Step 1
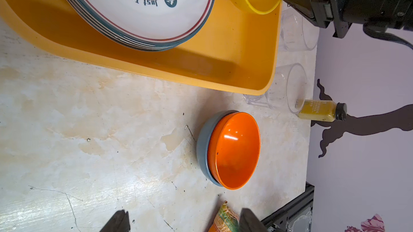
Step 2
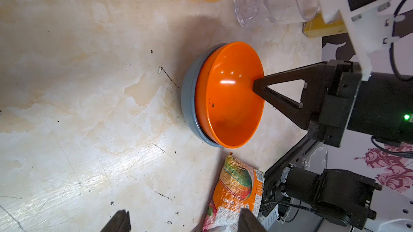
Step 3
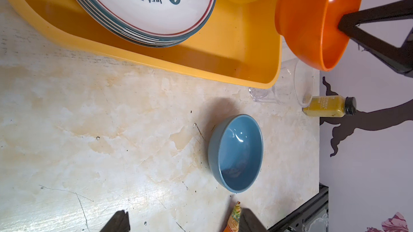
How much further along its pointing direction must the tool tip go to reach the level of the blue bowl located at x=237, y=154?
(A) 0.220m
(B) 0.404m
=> A
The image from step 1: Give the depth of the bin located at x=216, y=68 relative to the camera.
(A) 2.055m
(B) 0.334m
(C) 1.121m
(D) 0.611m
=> B
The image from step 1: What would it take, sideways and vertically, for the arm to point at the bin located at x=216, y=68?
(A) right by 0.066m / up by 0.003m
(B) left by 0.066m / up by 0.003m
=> A
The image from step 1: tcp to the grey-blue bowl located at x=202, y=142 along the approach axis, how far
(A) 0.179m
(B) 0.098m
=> A
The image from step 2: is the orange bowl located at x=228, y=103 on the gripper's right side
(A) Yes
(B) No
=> A
